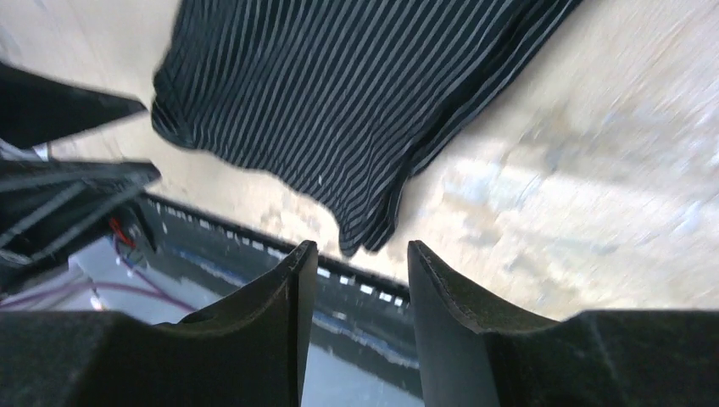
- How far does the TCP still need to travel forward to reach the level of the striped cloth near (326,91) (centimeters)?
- 8.8 centimeters
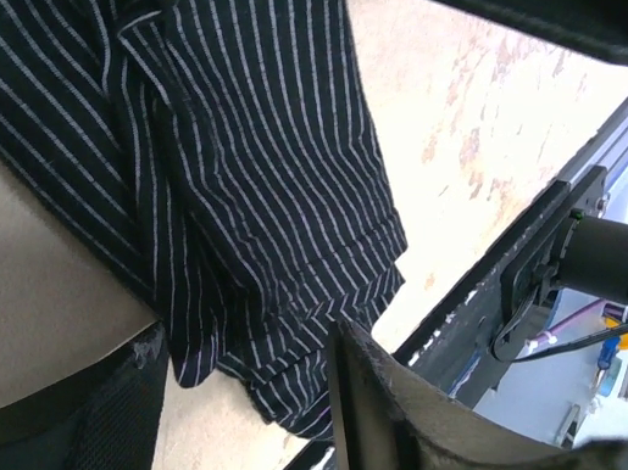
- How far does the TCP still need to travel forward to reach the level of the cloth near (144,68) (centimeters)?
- 2.8 centimeters
